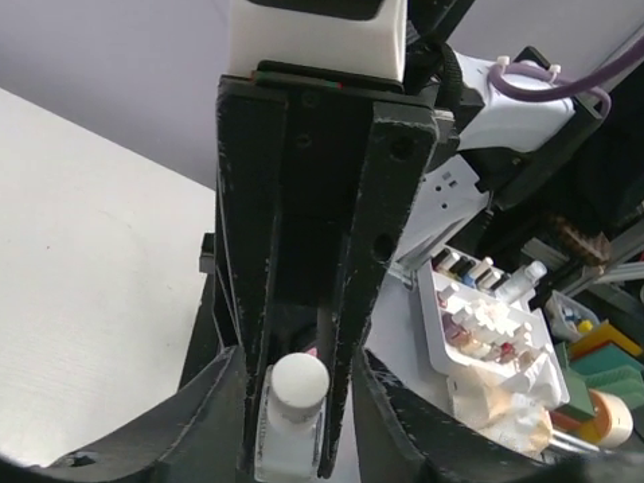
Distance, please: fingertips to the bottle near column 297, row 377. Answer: About 0.007m
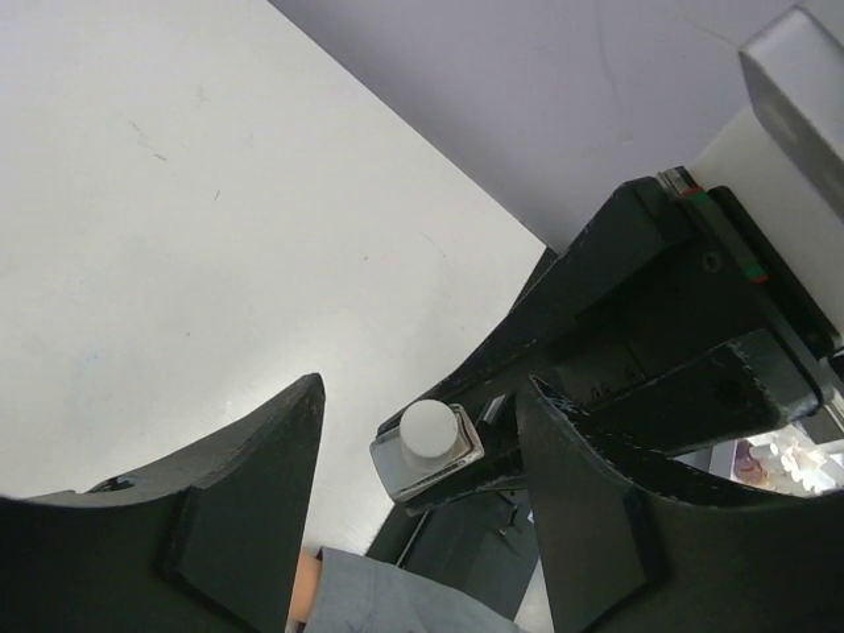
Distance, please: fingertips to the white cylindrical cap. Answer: About 0.014m
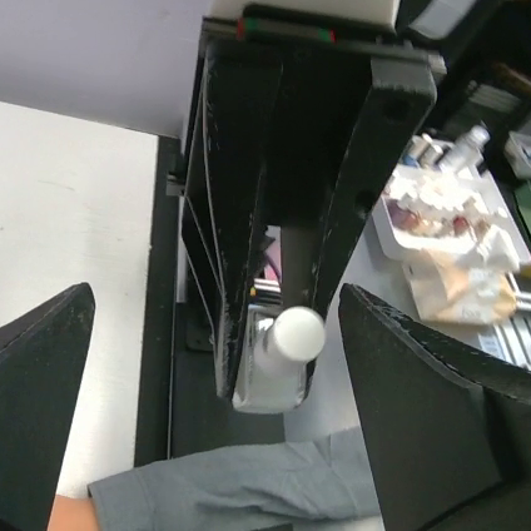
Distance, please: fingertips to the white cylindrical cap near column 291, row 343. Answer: About 0.027m
